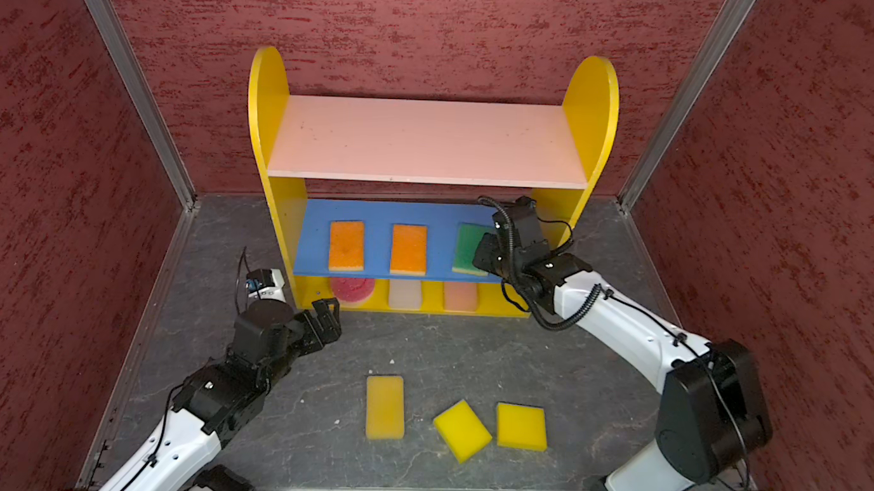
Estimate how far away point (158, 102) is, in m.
1.057
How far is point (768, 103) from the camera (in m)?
0.821
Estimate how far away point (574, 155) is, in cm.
74.5
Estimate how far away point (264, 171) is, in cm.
70.2
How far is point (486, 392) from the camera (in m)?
0.898
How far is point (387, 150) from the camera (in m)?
0.747
